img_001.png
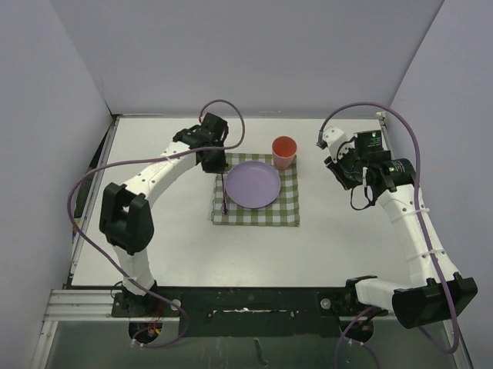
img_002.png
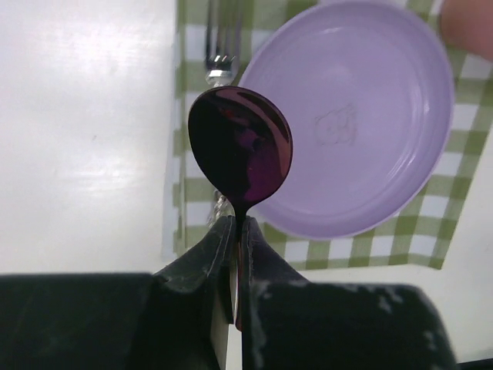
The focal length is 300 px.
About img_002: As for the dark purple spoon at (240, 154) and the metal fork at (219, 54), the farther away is the metal fork.
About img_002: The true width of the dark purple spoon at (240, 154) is 0.04 m.
